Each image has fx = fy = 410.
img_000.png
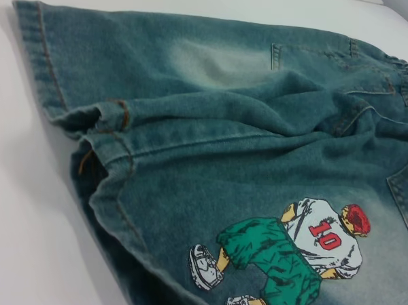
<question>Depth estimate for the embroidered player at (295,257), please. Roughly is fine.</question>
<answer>0.26 m.</answer>
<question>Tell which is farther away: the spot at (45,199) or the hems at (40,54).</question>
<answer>The hems at (40,54).</answer>
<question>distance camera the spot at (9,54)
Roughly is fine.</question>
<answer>0.28 m.</answer>
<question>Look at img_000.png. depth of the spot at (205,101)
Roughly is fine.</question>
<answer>0.27 m.</answer>
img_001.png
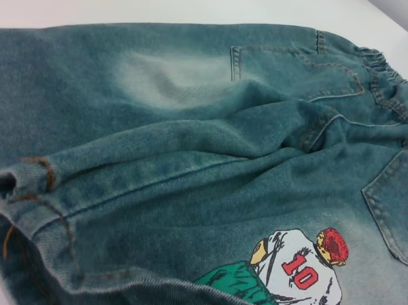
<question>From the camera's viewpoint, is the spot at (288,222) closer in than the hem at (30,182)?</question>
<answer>Nope.</answer>
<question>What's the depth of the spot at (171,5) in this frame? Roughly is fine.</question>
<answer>0.44 m.</answer>
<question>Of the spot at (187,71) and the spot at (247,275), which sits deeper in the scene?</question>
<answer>The spot at (187,71).</answer>
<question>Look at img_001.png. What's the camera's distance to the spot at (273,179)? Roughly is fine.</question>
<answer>0.28 m.</answer>
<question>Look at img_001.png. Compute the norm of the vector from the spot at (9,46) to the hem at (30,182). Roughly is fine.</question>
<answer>0.15 m.</answer>
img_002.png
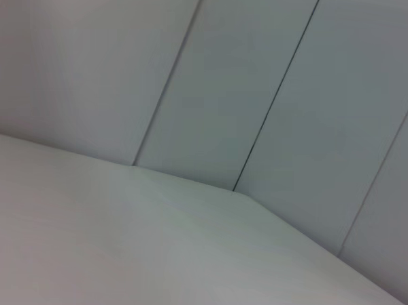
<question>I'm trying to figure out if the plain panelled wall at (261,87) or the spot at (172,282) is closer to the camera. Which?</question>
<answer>The spot at (172,282).</answer>
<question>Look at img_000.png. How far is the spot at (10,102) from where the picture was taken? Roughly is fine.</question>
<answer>0.25 m.</answer>
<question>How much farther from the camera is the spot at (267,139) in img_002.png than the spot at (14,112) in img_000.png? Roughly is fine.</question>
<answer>0.97 m.</answer>
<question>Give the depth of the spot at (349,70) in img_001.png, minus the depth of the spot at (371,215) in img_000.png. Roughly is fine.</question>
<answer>0.10 m.</answer>
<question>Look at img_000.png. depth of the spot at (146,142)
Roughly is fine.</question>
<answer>0.24 m.</answer>
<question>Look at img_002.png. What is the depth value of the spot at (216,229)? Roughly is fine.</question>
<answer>0.79 m.</answer>
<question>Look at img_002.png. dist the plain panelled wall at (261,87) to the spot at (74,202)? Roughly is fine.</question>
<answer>0.70 m.</answer>
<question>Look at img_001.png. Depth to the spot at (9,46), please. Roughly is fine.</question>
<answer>0.28 m.</answer>
